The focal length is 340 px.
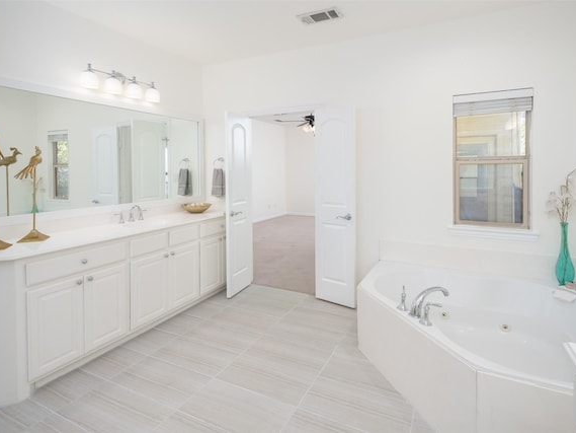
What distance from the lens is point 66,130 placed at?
9.43ft

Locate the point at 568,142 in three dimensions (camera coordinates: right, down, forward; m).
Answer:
(2.23, -0.59, 2.64)

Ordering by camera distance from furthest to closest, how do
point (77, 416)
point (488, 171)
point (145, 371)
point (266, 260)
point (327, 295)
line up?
point (266, 260), point (327, 295), point (488, 171), point (145, 371), point (77, 416)

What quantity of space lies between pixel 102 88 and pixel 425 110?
296 cm

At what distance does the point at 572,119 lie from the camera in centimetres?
262

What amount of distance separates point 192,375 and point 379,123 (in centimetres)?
274

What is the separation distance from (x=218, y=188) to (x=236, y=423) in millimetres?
2822

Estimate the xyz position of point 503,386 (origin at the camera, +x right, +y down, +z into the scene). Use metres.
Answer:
(0.99, 0.78, 1.54)

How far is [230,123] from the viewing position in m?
3.71

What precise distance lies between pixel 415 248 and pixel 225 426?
2.24m

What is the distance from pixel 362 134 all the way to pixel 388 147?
30 cm

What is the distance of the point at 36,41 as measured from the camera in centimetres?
266

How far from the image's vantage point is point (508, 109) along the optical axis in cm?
286

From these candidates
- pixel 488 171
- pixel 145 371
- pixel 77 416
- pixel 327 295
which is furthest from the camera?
pixel 327 295

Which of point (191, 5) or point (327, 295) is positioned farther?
point (327, 295)

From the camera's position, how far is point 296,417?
196 centimetres

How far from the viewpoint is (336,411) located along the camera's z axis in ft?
6.56

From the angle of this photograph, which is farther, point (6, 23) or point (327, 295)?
point (327, 295)

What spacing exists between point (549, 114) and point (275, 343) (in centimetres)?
290

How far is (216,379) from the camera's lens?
2.33 m

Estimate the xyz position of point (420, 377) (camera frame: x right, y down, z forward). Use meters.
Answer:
(0.77, 0.93, 1.95)

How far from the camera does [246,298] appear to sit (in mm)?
3804

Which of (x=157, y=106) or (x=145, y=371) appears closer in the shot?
(x=145, y=371)
